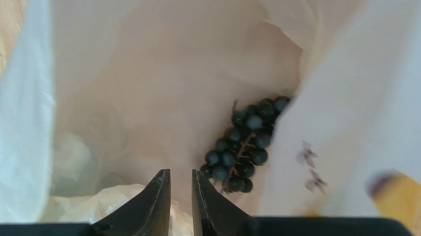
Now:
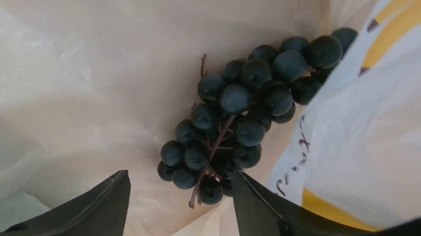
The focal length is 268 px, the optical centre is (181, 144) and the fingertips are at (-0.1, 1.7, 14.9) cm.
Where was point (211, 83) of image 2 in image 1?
[239, 115]
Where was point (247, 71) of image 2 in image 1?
[260, 108]
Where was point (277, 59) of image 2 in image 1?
[276, 103]
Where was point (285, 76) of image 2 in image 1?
[280, 111]
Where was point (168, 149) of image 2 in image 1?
[210, 155]
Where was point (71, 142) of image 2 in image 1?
[151, 149]
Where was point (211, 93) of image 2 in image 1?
[240, 120]
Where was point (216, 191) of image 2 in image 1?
[240, 183]
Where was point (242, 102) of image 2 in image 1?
[258, 123]
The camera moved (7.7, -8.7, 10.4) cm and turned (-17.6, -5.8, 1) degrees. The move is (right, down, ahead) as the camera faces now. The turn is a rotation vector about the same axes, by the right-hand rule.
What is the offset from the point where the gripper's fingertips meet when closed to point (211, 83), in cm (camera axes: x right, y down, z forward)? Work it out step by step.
Match in image 1: (239, 115)
Lens distortion: small
Without the rotation = (239, 115) rotated by (17.6, 5.8, -1) degrees = (274, 22)
Shift in x = 274 - 211 = 63 px
Pixels from centre = 274 - 181 = 93 px
Depth = (focal length * move right - pixels from centre * move ahead) / shift = (268 * 7.7 - 93 * 10.4) / 63 = (2063.6 - 967.2) / 63 = 1096.4 / 63 = 17.4 cm
Right of the camera = (x - centre x) * depth / focal length = (211 - 181) * 17.4 / 268 = 1.9 cm
Down from the camera = (y - centre y) * depth / focal length = (83 - 144) * 17.4 / 268 = -4.0 cm
Offset = (right, down, depth) - fingertips = (1.9, -4.0, 17.4) - (-0.1, 1.7, 14.9) = (2.0, -5.7, 2.5) cm
Between the fingers? no
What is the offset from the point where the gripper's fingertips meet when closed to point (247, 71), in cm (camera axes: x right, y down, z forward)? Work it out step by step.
Match in image 1: (260, 108)
Lens distortion: small
Without the rotation = (260, 108) rotated by (17.6, 5.8, -1) degrees = (299, 12)
Shift in y = 12 - 71 = -59 px
Pixels from centre = 12 - 144 = -132 px
Depth = (focal length * move down - pixels from centre * move ahead) / shift = (268 * (-8.7) - (-132) * 10.4) / (-59) = (-2331.6 - (-1372.8)) / (-59) = -958.8 / (-59) = 16.3 cm
Right of the camera = (x - centre x) * depth / focal length = (247 - 181) * 16.3 / 268 = 4.0 cm
Down from the camera = (y - centre y) * depth / focal length = (71 - 144) * 16.3 / 268 = -4.4 cm
Offset = (right, down, depth) - fingertips = (4.0, -4.4, 16.3) - (-0.1, 1.7, 14.9) = (4.1, -6.1, 1.4) cm
Between the fingers? no
